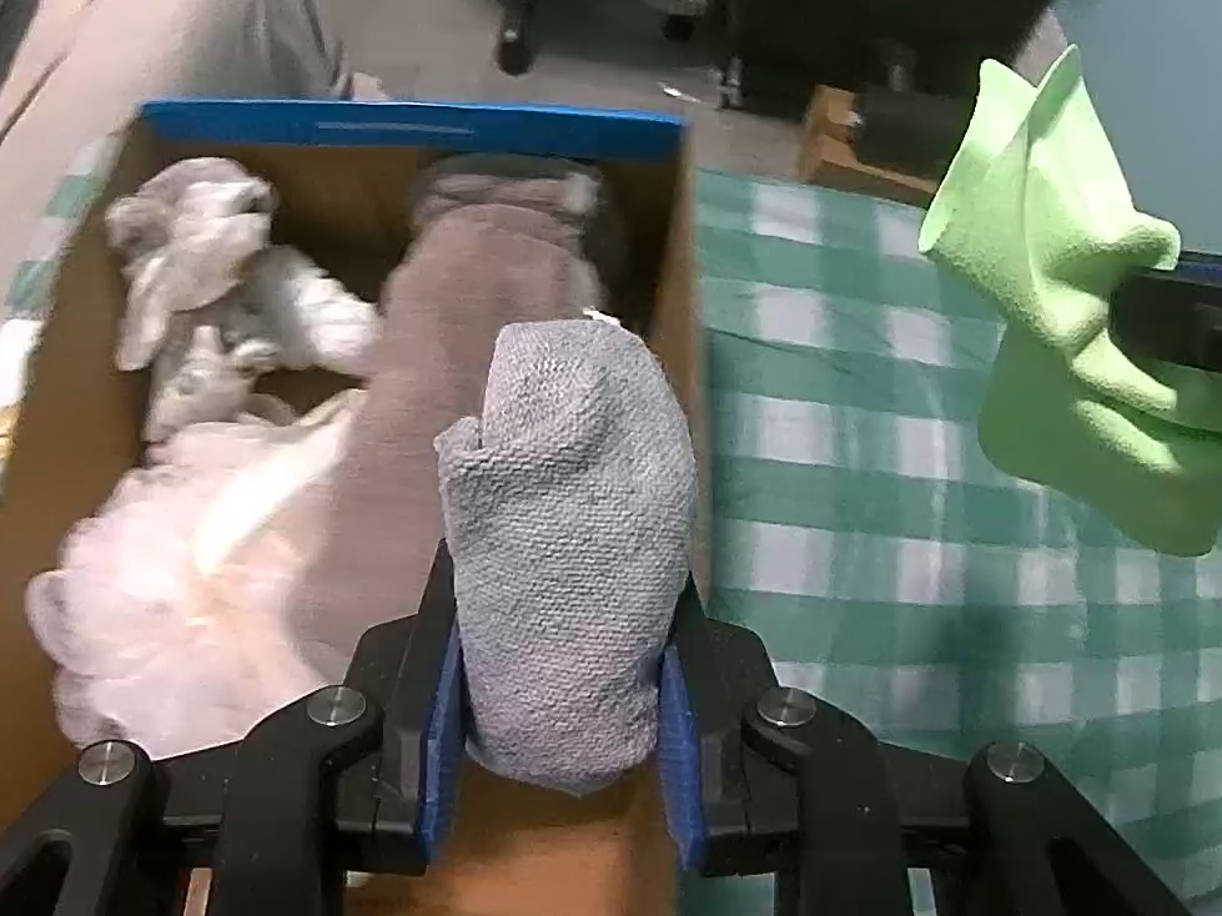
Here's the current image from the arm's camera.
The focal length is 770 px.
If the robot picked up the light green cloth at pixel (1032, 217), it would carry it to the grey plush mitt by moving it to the left in the frame.
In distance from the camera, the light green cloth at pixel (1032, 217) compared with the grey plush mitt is farther.
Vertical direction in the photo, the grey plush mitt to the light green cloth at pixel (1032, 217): up.
